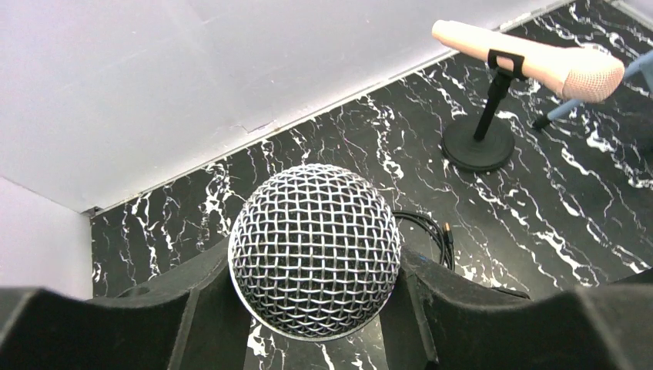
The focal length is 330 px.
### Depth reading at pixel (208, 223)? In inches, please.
The distance between the lens and pixel (208, 223) is 23.3 in.

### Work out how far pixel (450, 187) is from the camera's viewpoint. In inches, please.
In this image, the depth of pixel (450, 187) is roughly 21.0 in.

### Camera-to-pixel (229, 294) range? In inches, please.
Pixel (229, 294) has a depth from the camera of 3.9 in.

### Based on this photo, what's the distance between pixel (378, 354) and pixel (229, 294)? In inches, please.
The direct distance between pixel (378, 354) and pixel (229, 294) works out to 16.0 in.

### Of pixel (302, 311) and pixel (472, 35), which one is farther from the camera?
Measured from the camera, the farther of pixel (472, 35) and pixel (302, 311) is pixel (472, 35).

